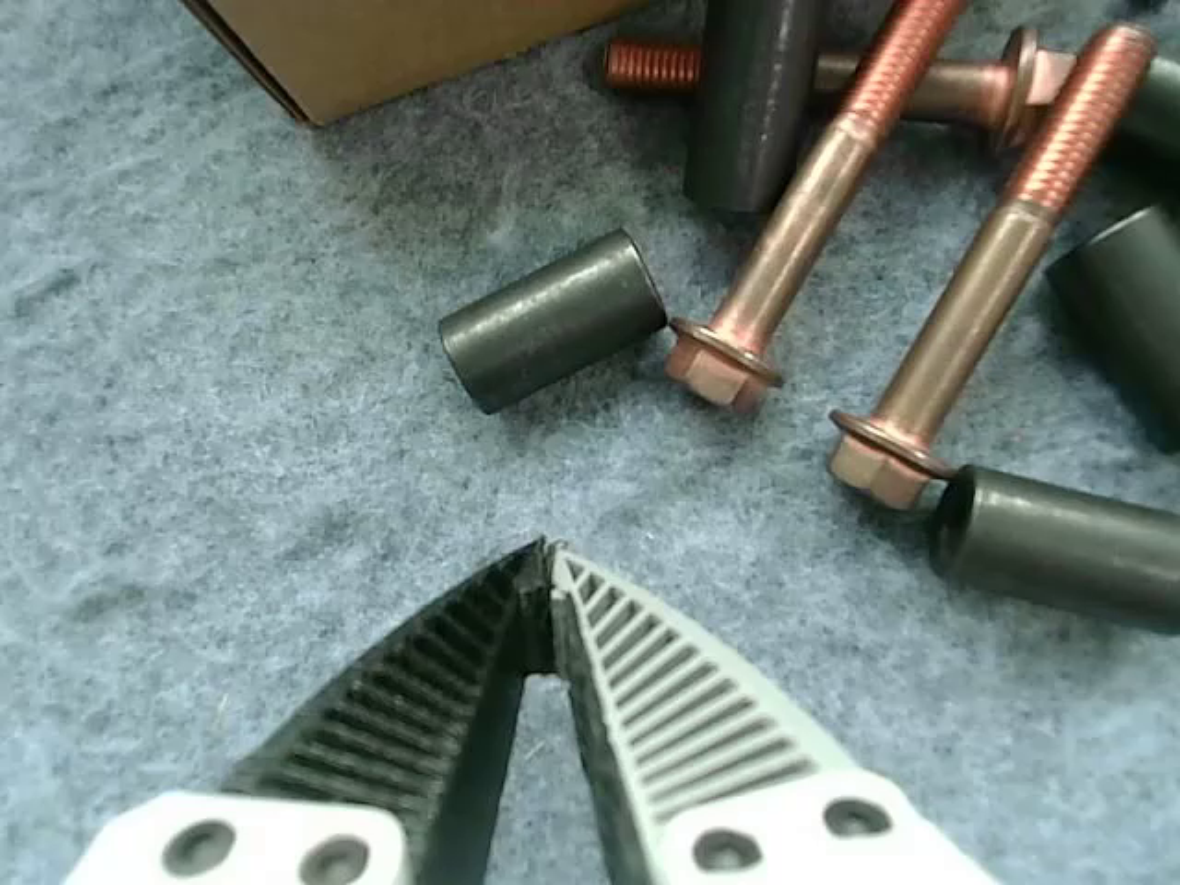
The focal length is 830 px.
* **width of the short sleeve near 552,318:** 17 millimetres.
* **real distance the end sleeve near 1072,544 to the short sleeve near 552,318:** 82 millimetres.
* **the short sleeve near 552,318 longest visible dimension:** 34 millimetres.
